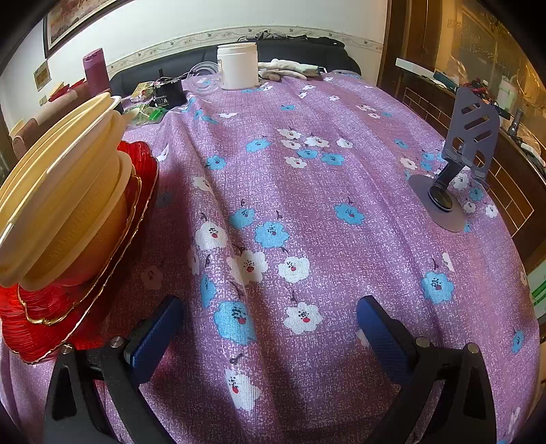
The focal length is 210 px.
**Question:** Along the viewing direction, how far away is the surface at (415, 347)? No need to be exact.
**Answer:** 6cm

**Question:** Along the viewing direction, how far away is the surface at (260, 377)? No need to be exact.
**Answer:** 7cm

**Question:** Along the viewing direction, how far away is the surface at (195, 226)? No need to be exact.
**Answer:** 12cm

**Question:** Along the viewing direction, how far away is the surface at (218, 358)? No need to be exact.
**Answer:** 9cm

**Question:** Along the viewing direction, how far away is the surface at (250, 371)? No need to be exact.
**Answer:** 7cm

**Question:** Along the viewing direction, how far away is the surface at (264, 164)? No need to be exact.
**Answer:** 19cm

